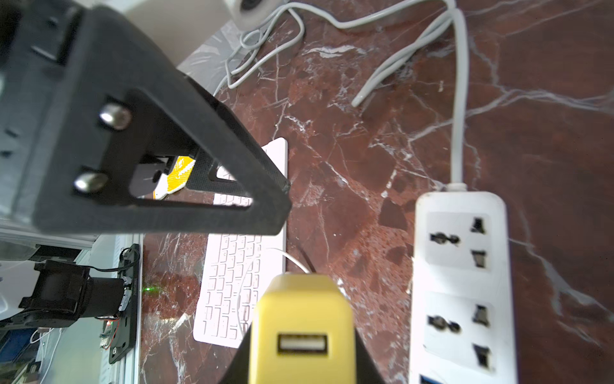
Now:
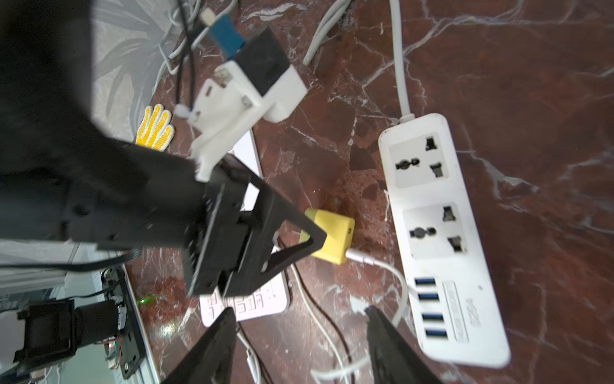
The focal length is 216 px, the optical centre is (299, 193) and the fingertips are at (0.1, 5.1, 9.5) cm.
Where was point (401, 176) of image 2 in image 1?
[434, 249]
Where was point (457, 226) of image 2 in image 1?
[489, 335]
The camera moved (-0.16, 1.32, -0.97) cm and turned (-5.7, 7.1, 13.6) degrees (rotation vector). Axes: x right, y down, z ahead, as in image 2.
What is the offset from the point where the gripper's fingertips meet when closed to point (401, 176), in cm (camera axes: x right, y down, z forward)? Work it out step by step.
Match in image 1: (434, 249)
Lens distortion: small, but non-square pixels can throw off triangulation
Estimated depth ≈ 16.7 cm
Right of the camera = (x − centre x) × depth ÷ focal length = (401 − 299) × 16.7 ÷ 216 = 7.9 cm
Down from the camera = (y − centre y) × depth ÷ focal length = (176 − 193) × 16.7 ÷ 216 = -1.3 cm
Offset = (right, down, depth) − fingertips = (7.9, -1.3, 16.7) − (0.1, 5.1, 9.5) = (7.8, -6.4, 7.2) cm
Is that point where the fingertips would close? no
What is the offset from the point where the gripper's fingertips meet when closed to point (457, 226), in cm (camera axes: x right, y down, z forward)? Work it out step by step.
Match in image 1: (489, 335)
Lens distortion: small, but non-square pixels can throw off triangulation
Estimated depth ≈ 14.5 cm
Right of the camera = (x − centre x) × depth ÷ focal length = (457 − 299) × 14.5 ÷ 216 = 10.6 cm
Down from the camera = (y − centre y) × depth ÷ focal length = (226 − 193) × 14.5 ÷ 216 = 2.2 cm
Offset = (right, down, depth) − fingertips = (10.6, 2.2, 14.5) − (0.1, 5.1, 9.5) = (10.5, -2.9, 5.0) cm
Is that point where the fingertips would close? no
